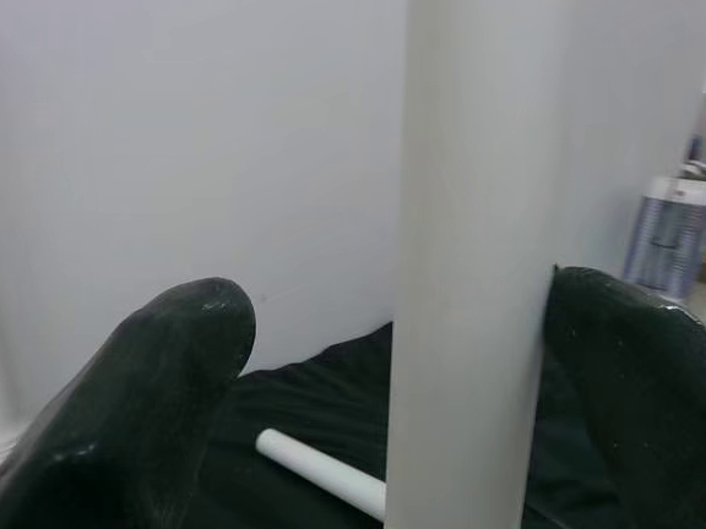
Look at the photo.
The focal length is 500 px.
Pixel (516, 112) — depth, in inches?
The camera is 3.3 in from pixel (516, 112).
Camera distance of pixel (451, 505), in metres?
It's roughly 0.092 m from the lens.
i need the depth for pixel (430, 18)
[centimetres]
I'd say 8.3 cm.
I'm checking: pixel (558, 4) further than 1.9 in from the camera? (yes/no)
yes
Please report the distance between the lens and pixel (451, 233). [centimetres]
About 8.6 cm from the camera.
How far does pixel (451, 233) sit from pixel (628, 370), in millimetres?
Close to 34 mm.
